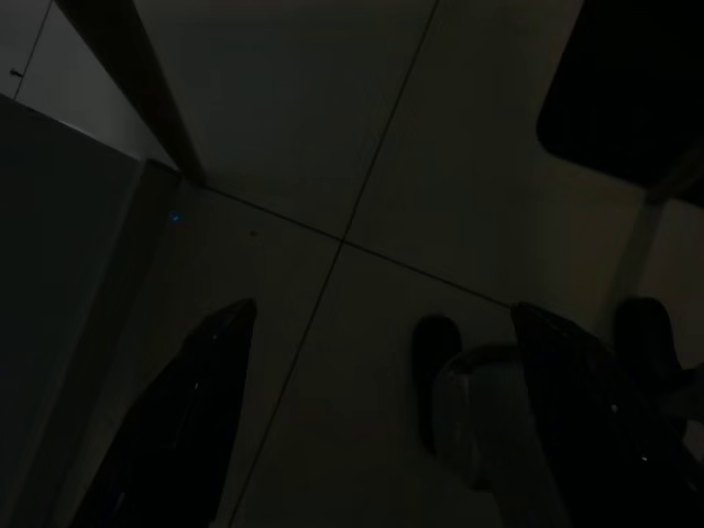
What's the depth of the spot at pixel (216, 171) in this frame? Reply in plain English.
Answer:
The camera sees the spot at pixel (216, 171) at a depth of 65.8 centimeters.
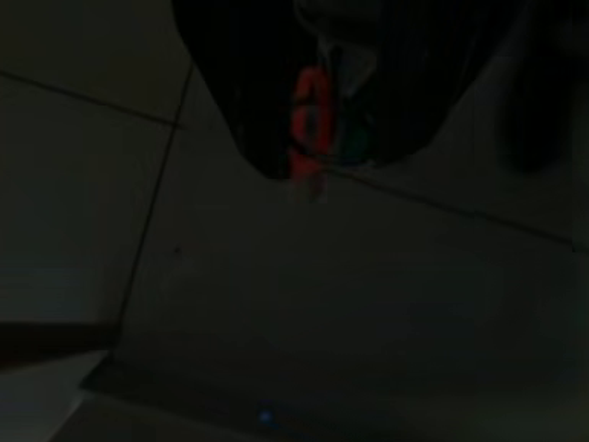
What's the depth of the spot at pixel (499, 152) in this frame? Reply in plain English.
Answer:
The camera sees the spot at pixel (499, 152) at a depth of 64.0 centimeters.
